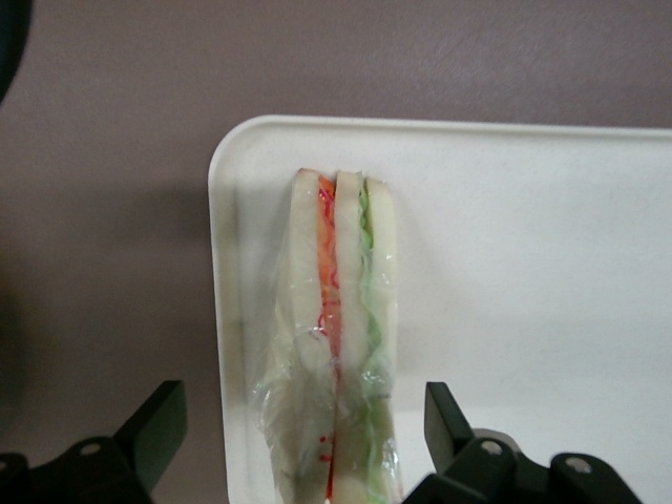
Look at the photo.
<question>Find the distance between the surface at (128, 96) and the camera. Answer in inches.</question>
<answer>8.2 inches</answer>
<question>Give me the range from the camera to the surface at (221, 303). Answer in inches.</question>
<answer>9.0 inches</answer>
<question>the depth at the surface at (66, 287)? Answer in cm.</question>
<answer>23.8 centimetres</answer>
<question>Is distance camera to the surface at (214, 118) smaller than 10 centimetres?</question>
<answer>no</answer>
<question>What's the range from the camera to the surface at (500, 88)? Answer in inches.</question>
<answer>7.9 inches</answer>
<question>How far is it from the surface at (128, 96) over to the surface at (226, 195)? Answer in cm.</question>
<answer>7.0 centimetres</answer>
